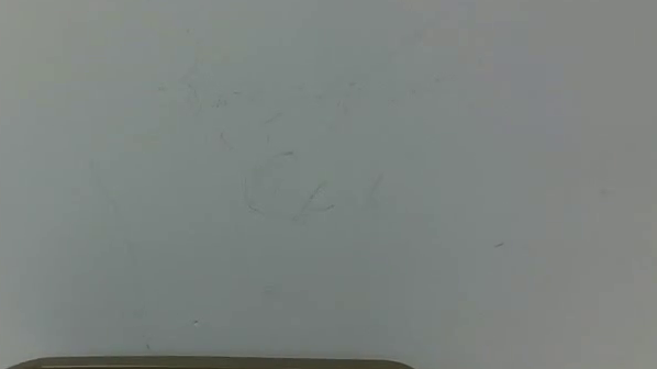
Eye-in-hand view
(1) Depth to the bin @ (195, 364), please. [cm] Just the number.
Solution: 68.3
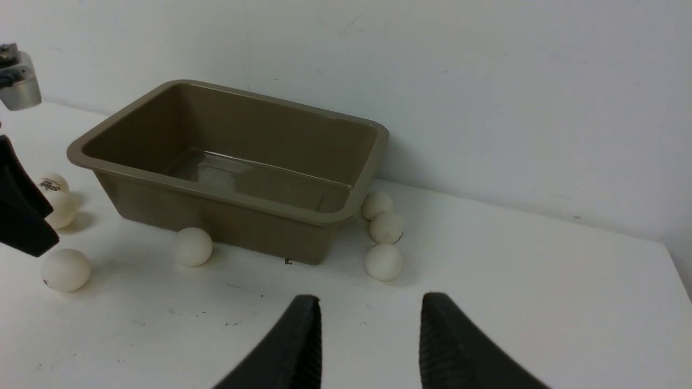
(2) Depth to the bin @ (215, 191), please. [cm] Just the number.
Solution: 48.0
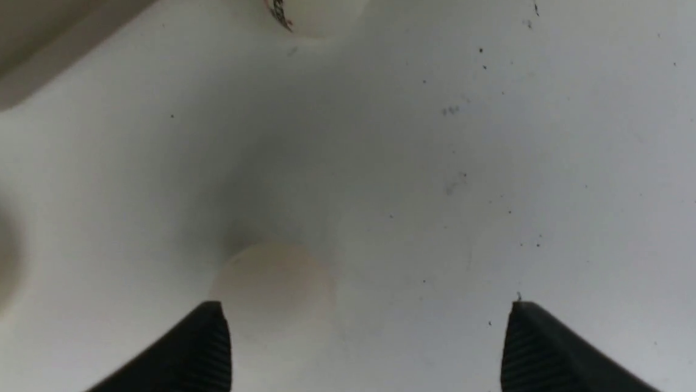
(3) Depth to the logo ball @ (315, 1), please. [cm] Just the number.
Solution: 18.4
